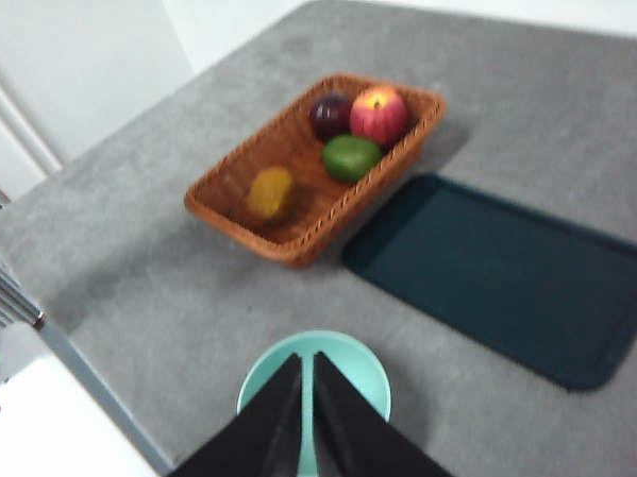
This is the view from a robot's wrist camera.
Seen from the wrist camera, the bowl @ (369, 377) is offset from the fingertips by 0.052 meters to the right.
The side offset from the fingertips to the yellowish fruit @ (270, 193) works out to 0.039 meters to the left.
Projected onto the approach axis, the distance from the fingertips to the bowl @ (369, 377) comes to 0.224 meters.
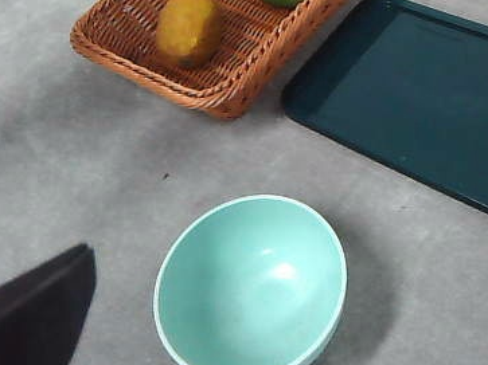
Seen from the wrist camera, the yellowish fruit @ (188, 27) is offset from the fingertips by 0.112 meters to the left.
The side offset from the fingertips to the dark green rectangular tray @ (475, 112) works out to 0.124 meters to the right.
Projected onto the approach axis, the distance from the fingertips to the dark green rectangular tray @ (475, 112) comes to 0.342 meters.
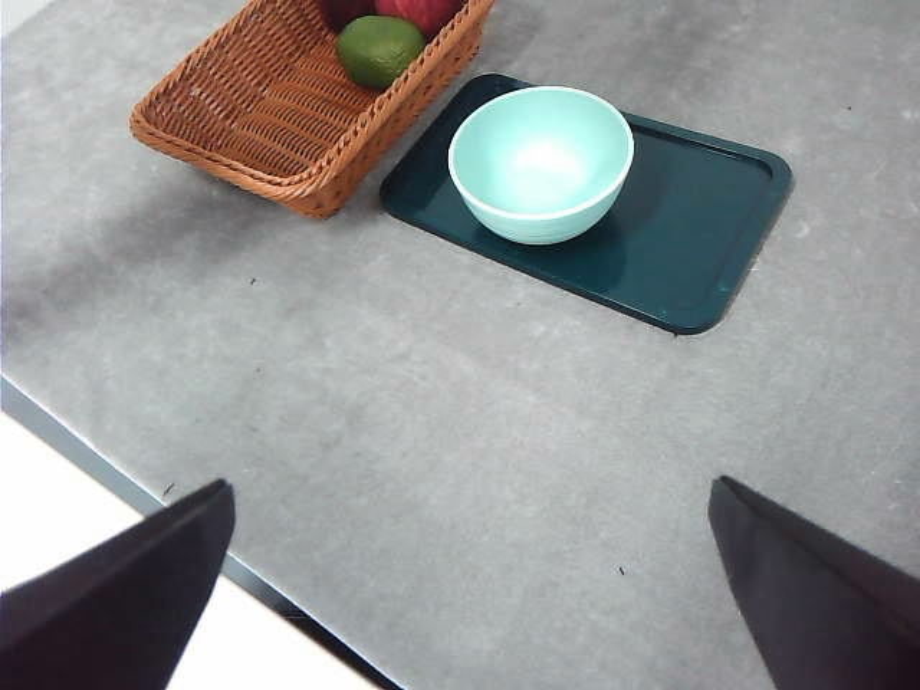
Seen from the wrist camera, the dark tray @ (690, 232) is offset from the fingertips by 0.149 meters to the right.
The side offset from the fingertips to the bowl @ (542, 161) works out to 0.052 meters to the right.
Projected onto the approach axis, the distance from the fingertips to the bowl @ (542, 161) comes to 0.386 meters.
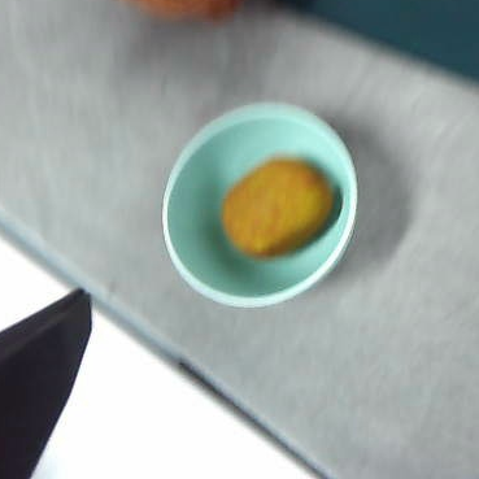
Seen from the wrist camera, the bowl @ (204, 245) is offset from the fingertips by 0.066 meters to the left.
Projected onto the approach axis, the distance from the fingertips to the bowl @ (204, 245) comes to 0.226 meters.
